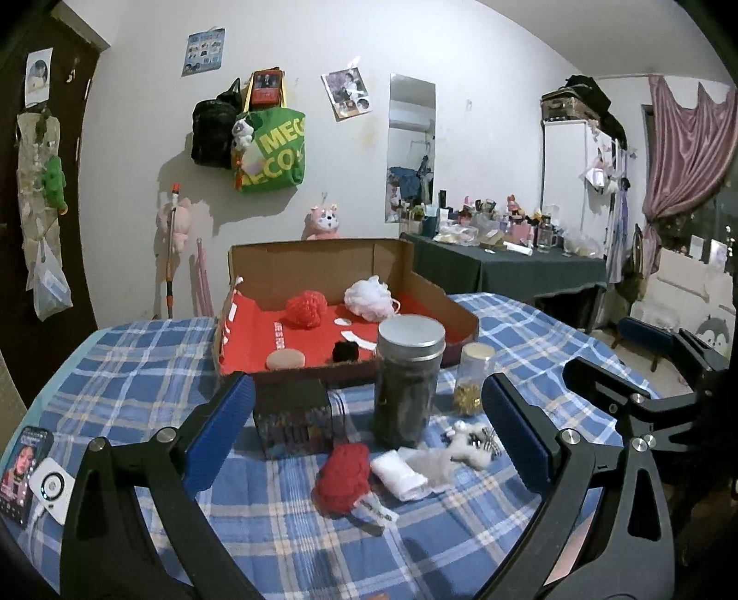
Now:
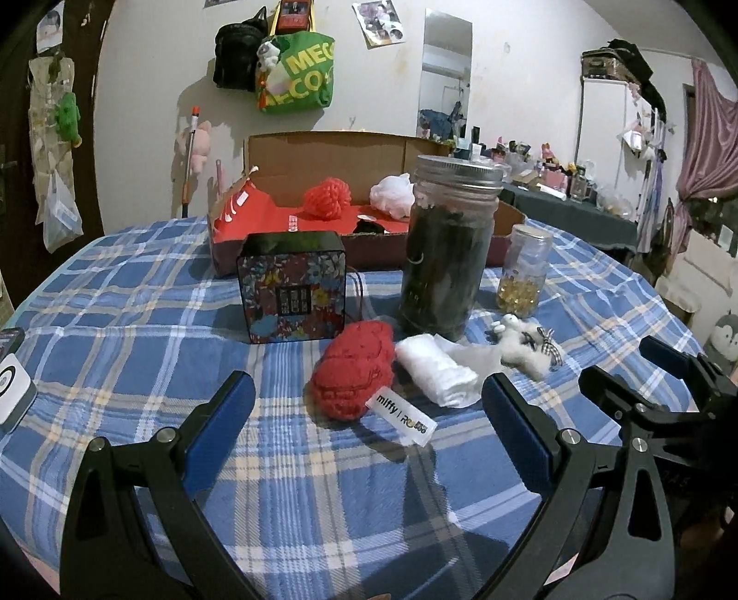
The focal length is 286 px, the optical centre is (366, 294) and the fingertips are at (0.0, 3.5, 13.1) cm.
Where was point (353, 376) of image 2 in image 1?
[343, 489]
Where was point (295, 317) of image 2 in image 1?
[298, 443]
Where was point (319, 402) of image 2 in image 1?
[323, 503]
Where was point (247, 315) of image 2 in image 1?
[263, 443]
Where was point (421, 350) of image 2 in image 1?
[388, 465]
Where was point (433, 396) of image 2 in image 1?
[397, 495]
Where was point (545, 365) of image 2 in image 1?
[486, 460]
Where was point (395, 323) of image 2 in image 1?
[371, 436]
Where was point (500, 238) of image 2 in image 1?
[455, 345]
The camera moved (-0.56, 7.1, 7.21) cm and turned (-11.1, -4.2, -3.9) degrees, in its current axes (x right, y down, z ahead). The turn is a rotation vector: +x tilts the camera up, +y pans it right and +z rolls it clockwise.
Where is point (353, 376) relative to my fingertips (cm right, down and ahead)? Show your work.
Match in image 1: (343, 489)
Lens distortion: too large to triangulate
Depth by eye: about 13.7 cm
Right of the camera = (x - centre x) * depth / focal length = (353 - 366) * 13.7 / 286 = -0.6 cm
Down from the camera = (y - centre y) * depth / focal length = (376 - 294) * 13.7 / 286 = 3.9 cm
Offset = (right, down, depth) - fingertips = (-0.6, 3.9, 13.7) - (0.0, 3.5, 13.1) = (-0.6, 0.4, 0.6) cm
Between the fingers? yes
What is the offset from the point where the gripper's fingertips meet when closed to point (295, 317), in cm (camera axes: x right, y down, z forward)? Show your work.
Match in image 1: (298, 443)
Lens distortion: too large to triangulate
Depth by eye: about 18.6 cm
Right of the camera = (x - centre x) * depth / focal length = (295 - 366) * 18.6 / 286 = -4.6 cm
Down from the camera = (y - centre y) * depth / focal length = (317 - 294) * 18.6 / 286 = 1.5 cm
Offset = (right, down, depth) - fingertips = (-4.6, 1.5, 18.6) - (0.0, 3.5, 13.1) = (-4.6, -2.0, 5.5) cm
Between the fingers? no
